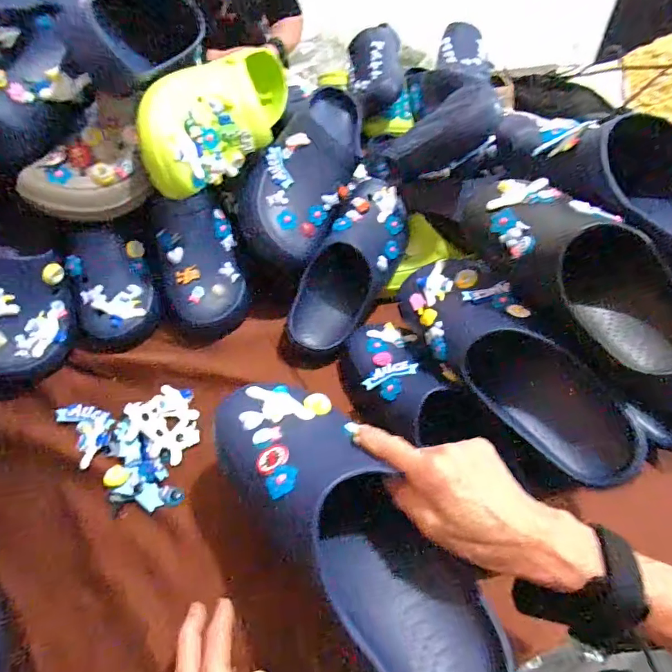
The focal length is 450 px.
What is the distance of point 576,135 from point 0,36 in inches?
24.76

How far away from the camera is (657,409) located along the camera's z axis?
1.677 feet

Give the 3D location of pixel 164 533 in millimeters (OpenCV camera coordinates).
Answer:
(-176, 203, 462)

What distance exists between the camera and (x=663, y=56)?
970 millimetres

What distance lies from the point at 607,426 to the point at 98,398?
0.562m

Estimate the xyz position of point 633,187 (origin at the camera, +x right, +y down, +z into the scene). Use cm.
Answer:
(27.8, -13.9, 41.9)

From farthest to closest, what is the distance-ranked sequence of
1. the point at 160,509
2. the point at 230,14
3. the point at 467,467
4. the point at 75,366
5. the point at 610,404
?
the point at 230,14
the point at 75,366
the point at 160,509
the point at 610,404
the point at 467,467

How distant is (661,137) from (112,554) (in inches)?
26.09

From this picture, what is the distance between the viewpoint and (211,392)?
56.4cm

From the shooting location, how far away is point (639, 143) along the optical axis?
0.422 m

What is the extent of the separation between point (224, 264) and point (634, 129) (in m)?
0.480

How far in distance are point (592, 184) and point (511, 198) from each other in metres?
0.076

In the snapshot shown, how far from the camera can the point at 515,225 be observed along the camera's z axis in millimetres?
443

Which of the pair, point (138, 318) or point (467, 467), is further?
point (138, 318)

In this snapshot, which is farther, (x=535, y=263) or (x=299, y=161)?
(x=299, y=161)

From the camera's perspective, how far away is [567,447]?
1.408ft

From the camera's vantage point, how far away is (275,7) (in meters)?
1.124

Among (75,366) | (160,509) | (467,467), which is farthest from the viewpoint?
(75,366)

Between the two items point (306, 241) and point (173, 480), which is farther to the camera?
point (306, 241)

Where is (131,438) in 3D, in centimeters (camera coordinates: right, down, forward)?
(-23.2, 11.6, 50.8)

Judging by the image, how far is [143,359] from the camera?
0.589 metres

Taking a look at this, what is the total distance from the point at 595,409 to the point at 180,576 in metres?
0.427

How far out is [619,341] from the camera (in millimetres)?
405
